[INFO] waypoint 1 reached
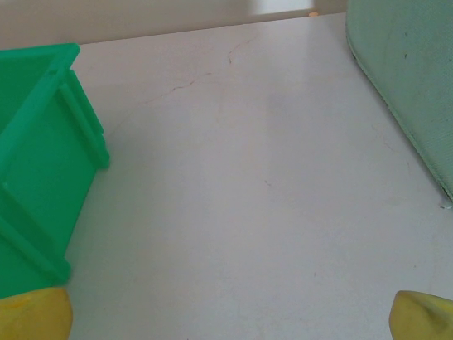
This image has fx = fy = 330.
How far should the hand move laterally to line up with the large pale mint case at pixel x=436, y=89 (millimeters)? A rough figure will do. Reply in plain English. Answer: My estimate is 121 mm to the right.
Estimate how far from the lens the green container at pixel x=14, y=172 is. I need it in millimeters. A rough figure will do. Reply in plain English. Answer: 144 mm from the camera.
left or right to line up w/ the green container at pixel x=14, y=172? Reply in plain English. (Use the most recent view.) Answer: Should be left.
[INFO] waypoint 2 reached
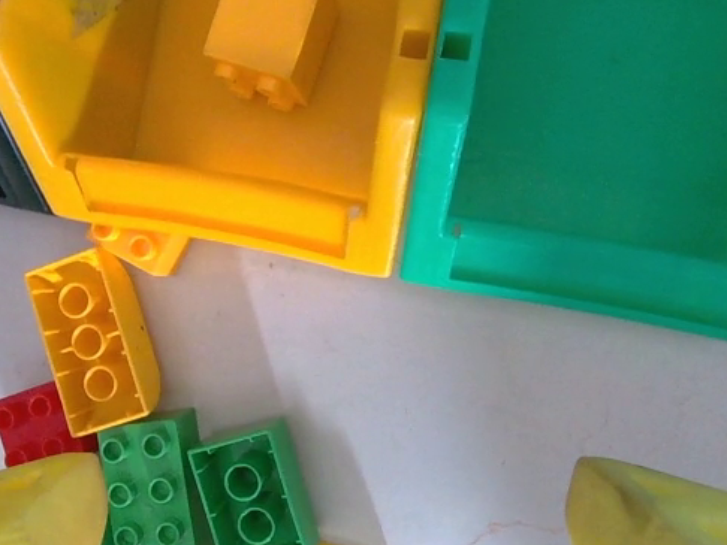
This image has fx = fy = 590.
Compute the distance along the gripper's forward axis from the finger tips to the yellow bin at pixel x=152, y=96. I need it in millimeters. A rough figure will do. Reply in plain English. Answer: 165 mm from the fingertips.
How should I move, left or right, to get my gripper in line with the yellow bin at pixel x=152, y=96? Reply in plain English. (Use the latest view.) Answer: The answer is left.
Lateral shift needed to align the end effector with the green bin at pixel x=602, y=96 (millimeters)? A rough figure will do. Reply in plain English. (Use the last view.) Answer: For the green bin at pixel x=602, y=96: 93 mm to the right.
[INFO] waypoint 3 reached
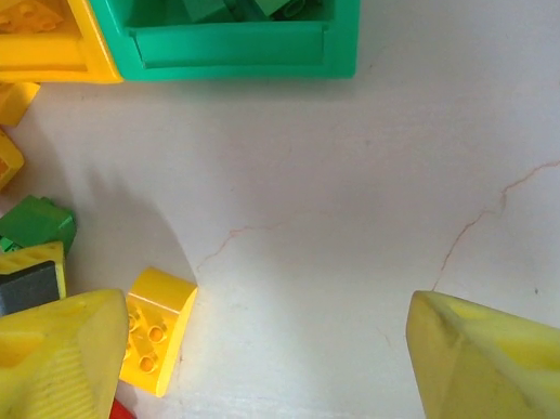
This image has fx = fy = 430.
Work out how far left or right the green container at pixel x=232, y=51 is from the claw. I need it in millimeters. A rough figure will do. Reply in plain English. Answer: For the green container at pixel x=232, y=51: 17 mm to the left.
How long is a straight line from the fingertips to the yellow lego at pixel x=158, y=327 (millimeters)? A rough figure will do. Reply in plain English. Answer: roughly 142 mm
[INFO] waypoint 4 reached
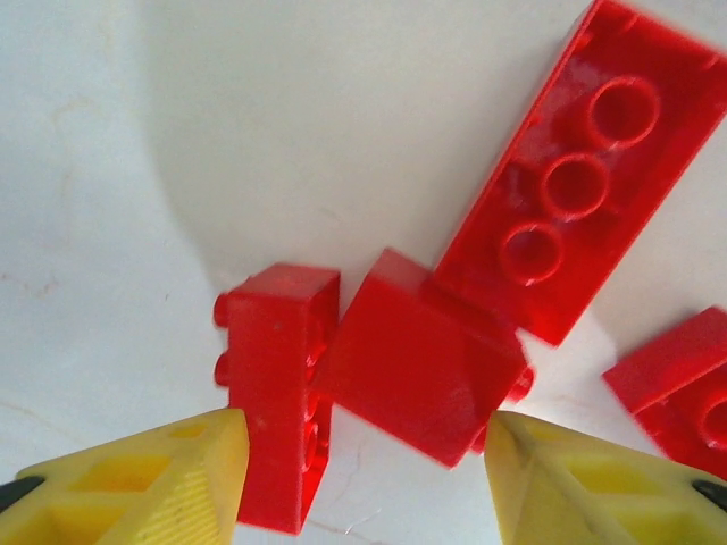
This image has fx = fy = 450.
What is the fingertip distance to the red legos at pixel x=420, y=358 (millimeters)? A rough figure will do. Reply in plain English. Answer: That's about 19 mm.
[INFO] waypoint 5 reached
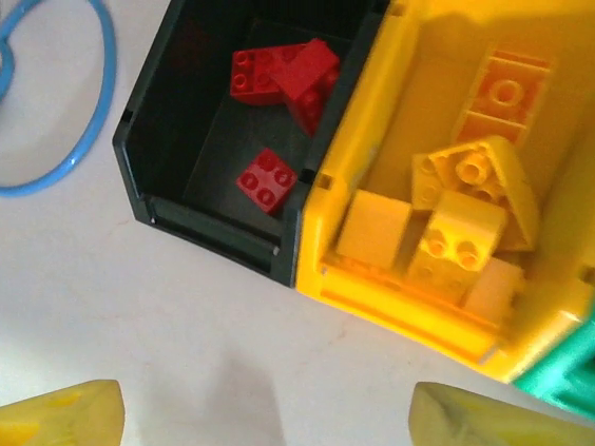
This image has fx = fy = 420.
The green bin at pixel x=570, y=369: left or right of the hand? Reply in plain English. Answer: right
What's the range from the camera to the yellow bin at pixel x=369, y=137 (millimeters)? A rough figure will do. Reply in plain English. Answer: Close to 213 mm.
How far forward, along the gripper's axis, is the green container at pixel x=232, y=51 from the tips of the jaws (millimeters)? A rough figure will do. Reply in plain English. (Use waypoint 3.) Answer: Roughly 136 mm.
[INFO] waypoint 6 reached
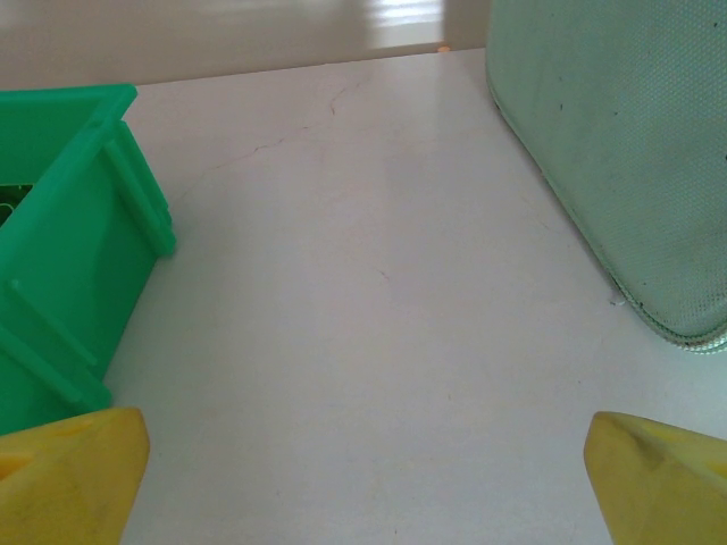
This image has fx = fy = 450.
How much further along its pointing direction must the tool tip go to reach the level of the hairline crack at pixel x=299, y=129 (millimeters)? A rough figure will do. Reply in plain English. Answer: 257 mm forward.
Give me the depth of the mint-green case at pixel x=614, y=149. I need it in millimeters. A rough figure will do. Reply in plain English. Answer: I'd say 191 mm.
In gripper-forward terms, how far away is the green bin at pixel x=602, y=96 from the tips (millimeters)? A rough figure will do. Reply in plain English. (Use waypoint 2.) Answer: Something like 144 mm.
